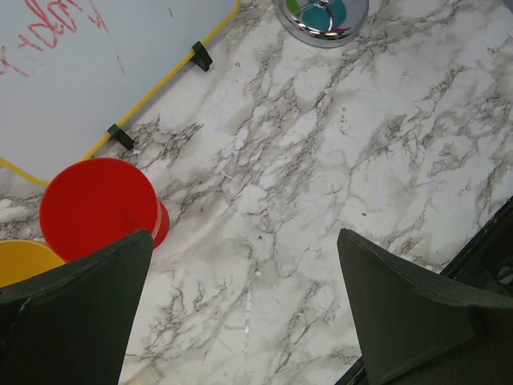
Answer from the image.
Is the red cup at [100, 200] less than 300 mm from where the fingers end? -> Yes
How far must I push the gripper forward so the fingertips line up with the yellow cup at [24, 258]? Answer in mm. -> 32 mm
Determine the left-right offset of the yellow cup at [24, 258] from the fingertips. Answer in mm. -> Left: 168 mm
